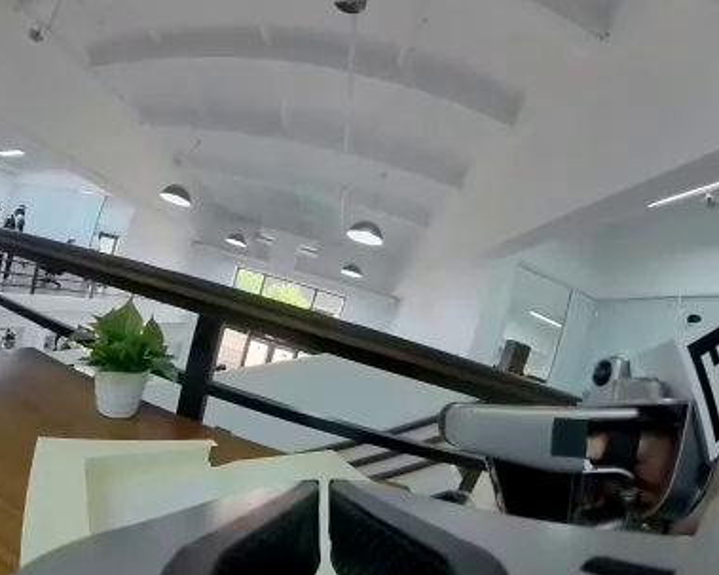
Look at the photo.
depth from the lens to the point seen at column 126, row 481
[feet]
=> 0.8 ft
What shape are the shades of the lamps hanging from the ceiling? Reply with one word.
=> Dome
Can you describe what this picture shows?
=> A tilted view from a gripper shows a wooden surface with pale yellow paper and a plant by a dark railing, inside a bright white building with a high ceiling and hanging lamps.
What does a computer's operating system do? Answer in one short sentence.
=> It manages the computer's hardware and lets other programs run.
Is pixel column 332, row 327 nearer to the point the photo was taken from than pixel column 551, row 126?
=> Yep
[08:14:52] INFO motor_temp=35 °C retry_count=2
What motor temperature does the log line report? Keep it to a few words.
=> 35 °C
